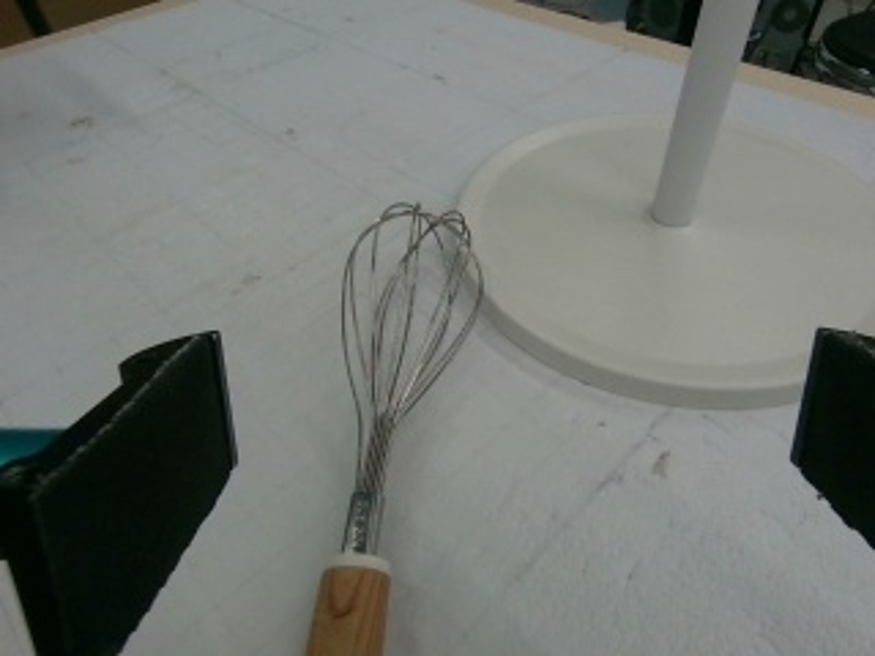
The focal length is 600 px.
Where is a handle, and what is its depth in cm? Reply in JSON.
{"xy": [348, 616], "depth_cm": 15.5}
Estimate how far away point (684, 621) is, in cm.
17.1
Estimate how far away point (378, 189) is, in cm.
33.3
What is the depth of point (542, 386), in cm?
23.2
